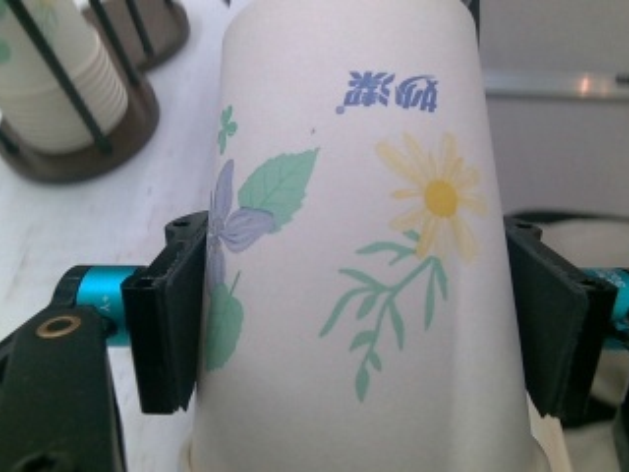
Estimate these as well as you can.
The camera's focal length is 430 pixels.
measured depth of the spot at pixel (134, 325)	73 mm
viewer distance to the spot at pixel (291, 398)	67 mm
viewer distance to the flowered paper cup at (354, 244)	72 mm
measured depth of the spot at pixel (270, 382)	69 mm
